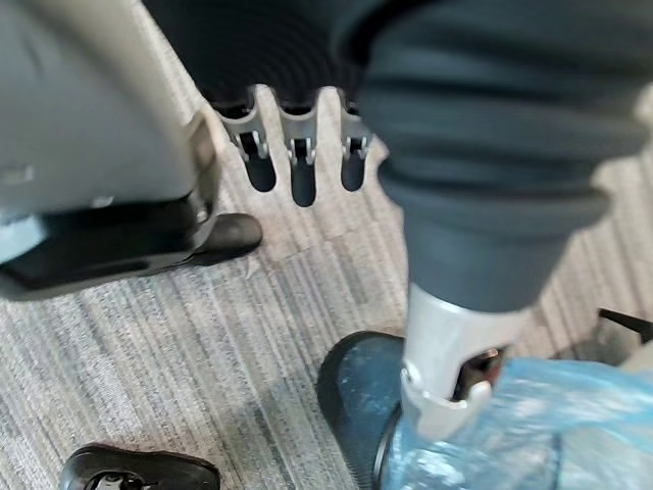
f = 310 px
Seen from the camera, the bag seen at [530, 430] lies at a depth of 19 cm.
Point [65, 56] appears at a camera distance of 7 cm.
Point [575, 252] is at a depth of 68 cm.
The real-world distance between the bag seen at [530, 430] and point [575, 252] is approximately 65 cm.
